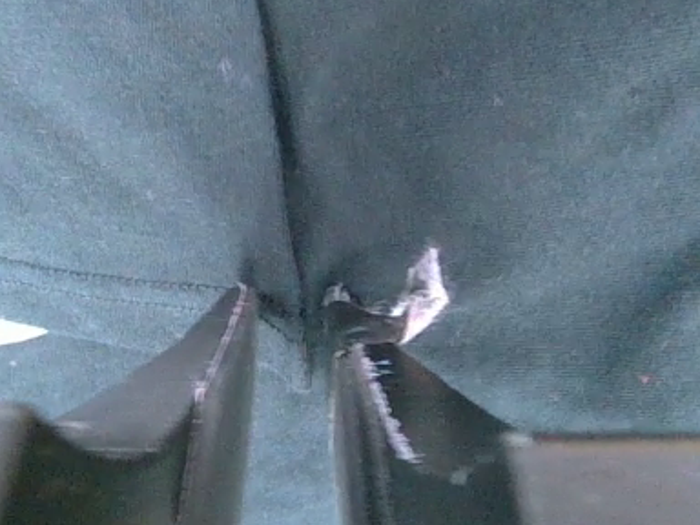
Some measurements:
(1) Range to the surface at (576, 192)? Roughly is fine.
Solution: 0.12 meters
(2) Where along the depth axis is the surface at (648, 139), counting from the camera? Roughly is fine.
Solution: 0.12 meters
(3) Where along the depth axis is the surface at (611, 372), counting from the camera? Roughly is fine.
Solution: 0.14 meters
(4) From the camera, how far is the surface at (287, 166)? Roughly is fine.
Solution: 0.14 meters
